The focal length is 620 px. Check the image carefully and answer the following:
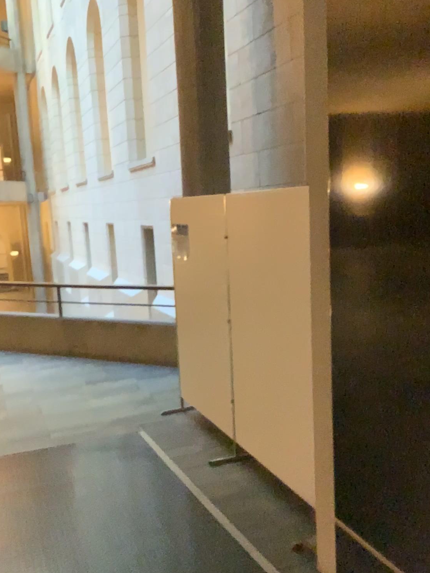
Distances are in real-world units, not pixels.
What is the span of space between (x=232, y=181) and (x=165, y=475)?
6.80 ft

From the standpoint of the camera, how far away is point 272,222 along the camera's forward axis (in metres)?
3.63

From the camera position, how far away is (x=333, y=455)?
269 centimetres

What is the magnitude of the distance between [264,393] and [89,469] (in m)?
1.37

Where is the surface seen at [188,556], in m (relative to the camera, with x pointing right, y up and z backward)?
(-0.13, -1.33, -3.00)

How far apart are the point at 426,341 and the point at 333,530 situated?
1.15 metres

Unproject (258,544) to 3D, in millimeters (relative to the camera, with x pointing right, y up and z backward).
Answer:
(223, -1326, -3142)

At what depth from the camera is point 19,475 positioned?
14.0 feet

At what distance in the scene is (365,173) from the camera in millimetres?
2249

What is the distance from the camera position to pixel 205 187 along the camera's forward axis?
484 cm

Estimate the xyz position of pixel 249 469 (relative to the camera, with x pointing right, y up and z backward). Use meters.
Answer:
(0.24, -1.29, -4.34)

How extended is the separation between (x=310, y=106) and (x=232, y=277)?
202 centimetres

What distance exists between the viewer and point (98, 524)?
3.41 meters

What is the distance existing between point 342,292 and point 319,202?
384 mm

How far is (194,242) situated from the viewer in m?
4.96

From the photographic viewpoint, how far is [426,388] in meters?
2.02

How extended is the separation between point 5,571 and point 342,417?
70.8 inches

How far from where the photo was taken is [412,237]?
2036 mm
